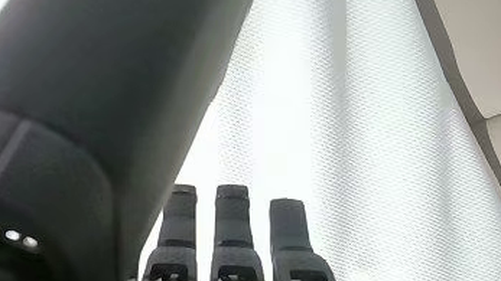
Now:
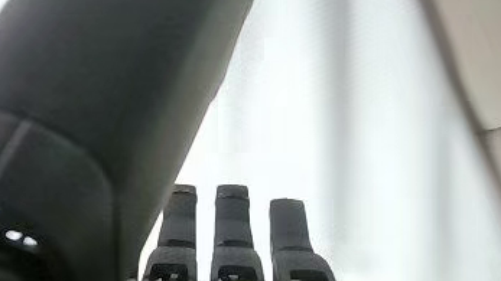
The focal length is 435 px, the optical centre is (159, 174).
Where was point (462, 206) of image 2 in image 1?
[464, 198]
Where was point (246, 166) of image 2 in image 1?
[246, 167]
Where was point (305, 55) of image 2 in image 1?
[301, 52]
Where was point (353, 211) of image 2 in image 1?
[355, 207]
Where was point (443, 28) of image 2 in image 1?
[437, 20]
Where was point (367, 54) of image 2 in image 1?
[363, 49]
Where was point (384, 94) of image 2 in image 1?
[382, 89]
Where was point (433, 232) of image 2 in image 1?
[436, 225]
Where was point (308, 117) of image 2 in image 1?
[307, 115]
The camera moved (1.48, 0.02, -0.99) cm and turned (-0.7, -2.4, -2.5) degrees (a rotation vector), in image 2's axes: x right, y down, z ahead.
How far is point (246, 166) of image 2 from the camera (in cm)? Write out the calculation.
In image 1: (246, 167)
Lens distortion: small
Without the rotation = (246, 167) rotated by (0.7, 2.4, 2.5) degrees = (265, 166)
Shift in x = 265 - 246 = 19 px
Pixels from centre = 265 - 159 = 106 px
Depth = (focal length · move right - pixels from centre · move ahead) / shift = (435 · 1.48 - 106 · (-0.99)) / 19 = (643.8 - (-104.94)) / 19 = 748.74 / 19 = 39.4 cm
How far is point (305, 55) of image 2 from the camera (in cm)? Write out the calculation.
In image 1: (301, 52)
Lens distortion: small
Without the rotation = (301, 52) rotated by (0.7, 2.4, 2.5) degrees = (327, 51)
Shift in x = 327 - 305 = 22 px
Pixels from centre = 327 - 159 = 168 px
Depth = (focal length · move right - pixels from centre · move ahead) / shift = (435 · 1.48 - 168 · (-0.99)) / 22 = (643.8 - (-166.32)) / 22 = 810.12 / 22 = 36.8 cm
